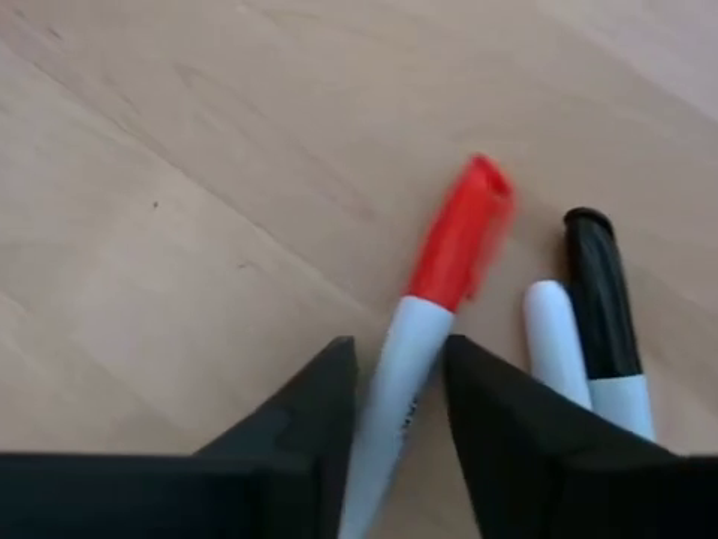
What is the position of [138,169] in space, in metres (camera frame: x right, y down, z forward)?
(-0.053, -0.024, 0.115)

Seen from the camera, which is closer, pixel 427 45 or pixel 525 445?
pixel 525 445

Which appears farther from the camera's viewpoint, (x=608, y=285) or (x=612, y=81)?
(x=612, y=81)

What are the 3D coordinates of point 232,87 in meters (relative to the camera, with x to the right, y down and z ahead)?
(-0.032, -0.045, 0.121)

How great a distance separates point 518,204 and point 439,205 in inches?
0.78

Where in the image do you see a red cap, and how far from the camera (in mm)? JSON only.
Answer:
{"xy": [465, 231], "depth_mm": 109}

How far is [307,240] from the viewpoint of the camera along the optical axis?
114mm

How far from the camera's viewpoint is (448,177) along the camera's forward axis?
0.393 ft

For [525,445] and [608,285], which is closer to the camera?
[525,445]

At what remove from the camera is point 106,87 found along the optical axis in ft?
0.388

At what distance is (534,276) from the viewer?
116 mm

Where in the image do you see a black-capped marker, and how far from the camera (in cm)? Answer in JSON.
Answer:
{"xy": [600, 301], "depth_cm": 10.7}

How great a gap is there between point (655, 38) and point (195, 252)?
0.439 feet

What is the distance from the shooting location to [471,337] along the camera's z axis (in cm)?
11.2

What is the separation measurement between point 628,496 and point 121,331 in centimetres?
10.0

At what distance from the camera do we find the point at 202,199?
114mm

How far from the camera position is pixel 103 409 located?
0.103 meters

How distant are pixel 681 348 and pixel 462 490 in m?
0.062

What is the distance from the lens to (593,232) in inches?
4.35
